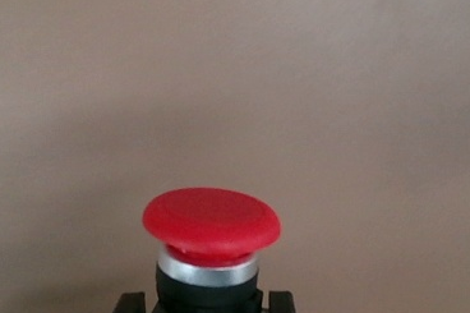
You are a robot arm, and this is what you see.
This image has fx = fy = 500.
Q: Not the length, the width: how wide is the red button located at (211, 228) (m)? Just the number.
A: 0.036
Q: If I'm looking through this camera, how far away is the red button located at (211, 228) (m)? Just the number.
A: 0.129
